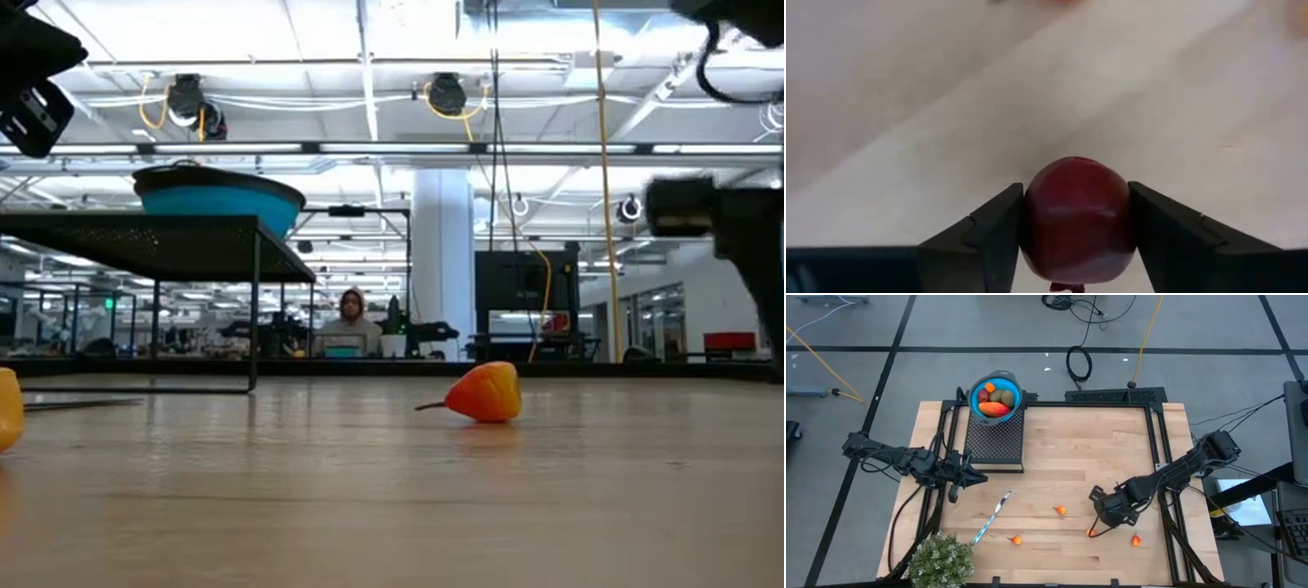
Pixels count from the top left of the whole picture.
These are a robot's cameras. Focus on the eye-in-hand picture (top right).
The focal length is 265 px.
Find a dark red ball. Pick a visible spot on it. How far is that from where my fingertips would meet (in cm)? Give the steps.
Where the fingertips would meet: at (1073, 193), depth ~ 10.9 cm
Dark red ball: at (1077, 218), depth ~ 8.5 cm
Ahead = object depth - fingertip depth = 8.5 - 10.9 = -2.4 cm
Right of the fingertips ~ -0.1 cm
Down from the fingertips ~ 0.5 cm
Distance = sqrt(ahead**2 + right**2 + down**2) = sqrt((-2.4)**2 + (-0.1)**2 + 0.5**2) = 2.5 cm
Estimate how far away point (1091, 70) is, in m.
0.128
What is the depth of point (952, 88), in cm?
12.1
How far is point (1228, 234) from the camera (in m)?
0.063
